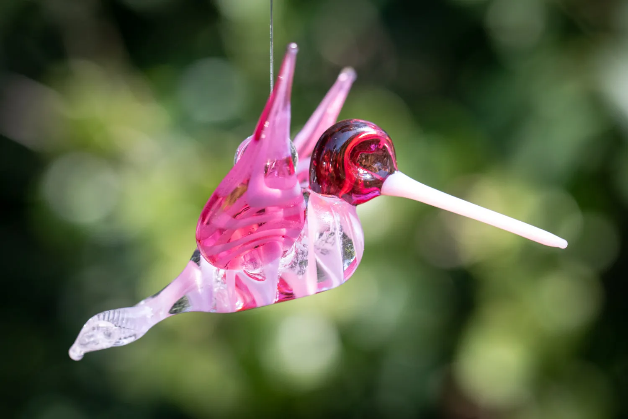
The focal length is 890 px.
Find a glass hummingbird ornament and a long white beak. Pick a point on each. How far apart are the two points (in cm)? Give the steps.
Glass hummingbird ornament: pixel (287, 216), depth ≈ 12.4 cm
Long white beak: pixel (466, 209), depth ≈ 13.1 cm
Gap in the image plane ≈ 2.6 cm
Depth gap = 13.1 - 12.4 = 0.7 cm
Total distance = √(gap in the image plane² + depth gap²) = √(2.6² + 0.7²) = 2.7 cm
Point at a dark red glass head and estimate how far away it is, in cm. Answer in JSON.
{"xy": [352, 161], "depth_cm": 13.6}
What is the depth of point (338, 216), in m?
0.140
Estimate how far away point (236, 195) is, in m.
0.121
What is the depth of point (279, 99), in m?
0.114
